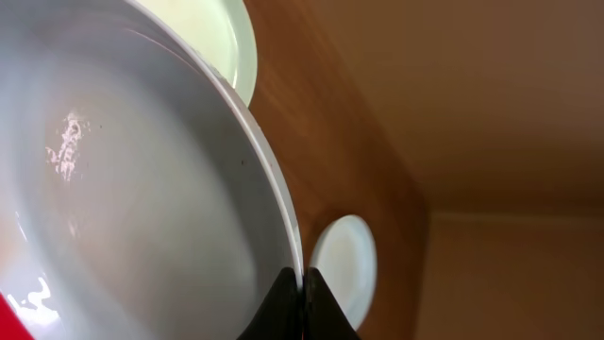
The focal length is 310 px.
Comparing the spot at [223, 250] and the spot at [567, 241], the smaller distance from the camera belongs to the spot at [223, 250].
